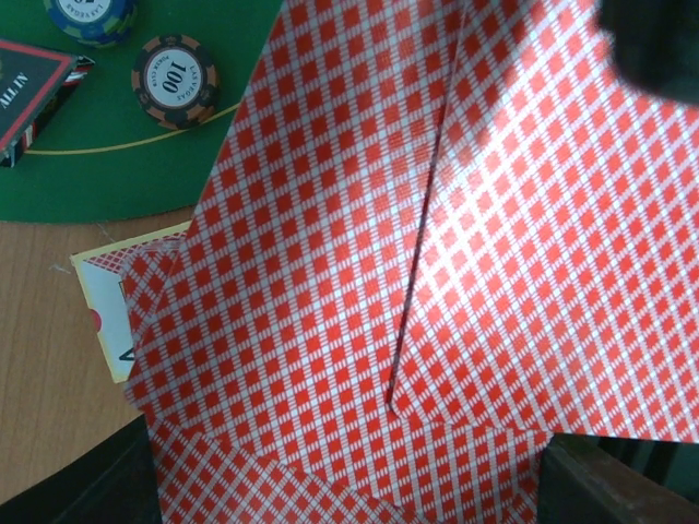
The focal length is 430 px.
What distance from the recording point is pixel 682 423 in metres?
0.067

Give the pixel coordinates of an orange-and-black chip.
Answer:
[176, 80]

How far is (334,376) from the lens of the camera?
0.207ft

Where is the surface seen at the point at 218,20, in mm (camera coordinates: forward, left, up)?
(203, 61, 117)

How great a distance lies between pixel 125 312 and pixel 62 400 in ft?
0.249

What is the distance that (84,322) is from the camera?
0.733 feet

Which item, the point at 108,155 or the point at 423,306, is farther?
the point at 108,155

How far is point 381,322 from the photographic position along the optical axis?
0.061 metres

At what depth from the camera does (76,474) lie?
59 millimetres

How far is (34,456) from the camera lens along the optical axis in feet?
0.763

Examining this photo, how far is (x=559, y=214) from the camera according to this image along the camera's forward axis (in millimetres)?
58

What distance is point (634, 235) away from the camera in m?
0.059

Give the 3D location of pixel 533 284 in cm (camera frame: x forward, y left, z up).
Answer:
(6.1, -2.7, -0.3)

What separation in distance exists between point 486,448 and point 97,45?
23.6 cm

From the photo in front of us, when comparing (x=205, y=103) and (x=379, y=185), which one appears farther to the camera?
(x=205, y=103)

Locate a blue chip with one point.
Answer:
(93,14)

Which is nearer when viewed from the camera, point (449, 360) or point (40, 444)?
point (449, 360)

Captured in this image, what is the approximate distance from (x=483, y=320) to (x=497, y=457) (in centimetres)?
2.3

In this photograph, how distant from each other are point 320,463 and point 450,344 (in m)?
0.028

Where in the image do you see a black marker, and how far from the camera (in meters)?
(33, 92), 0.200 meters
